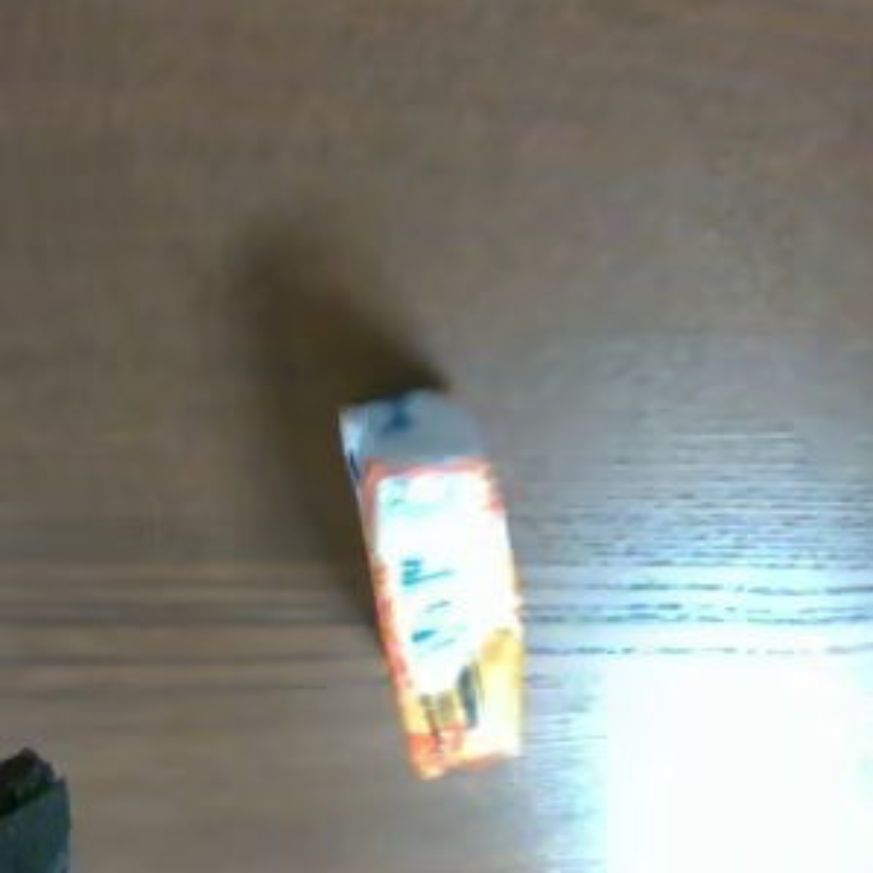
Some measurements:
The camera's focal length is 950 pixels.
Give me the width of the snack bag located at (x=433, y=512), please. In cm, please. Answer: Approximately 2.8 centimeters
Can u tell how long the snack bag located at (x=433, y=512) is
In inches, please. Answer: Approximately 3.3 inches
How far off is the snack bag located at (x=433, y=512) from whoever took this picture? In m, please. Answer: Approximately 0.191 meters
